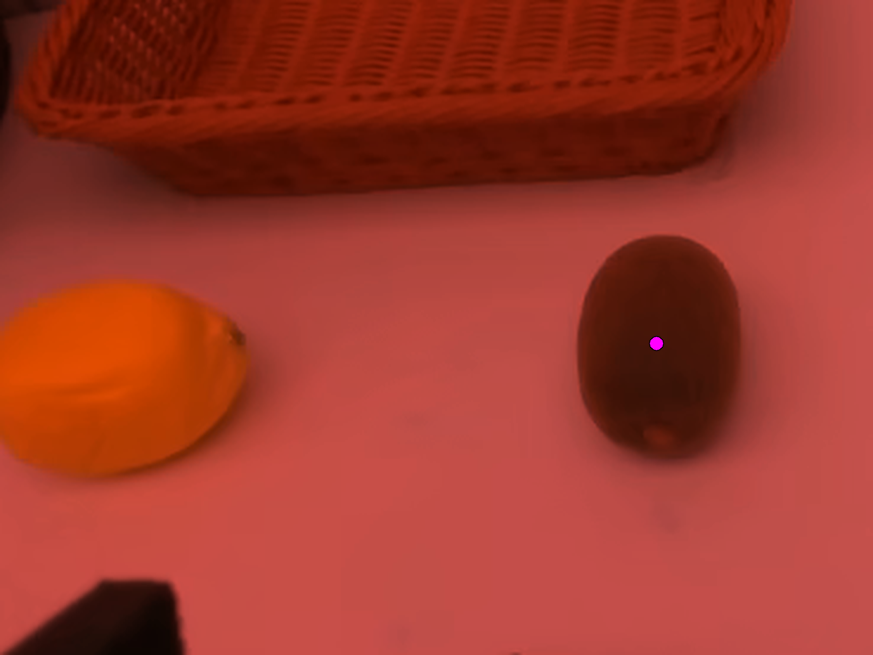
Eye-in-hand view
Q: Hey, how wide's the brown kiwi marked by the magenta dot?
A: approximately 5.2 centimeters
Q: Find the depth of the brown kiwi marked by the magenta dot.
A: approximately 44.4 centimeters
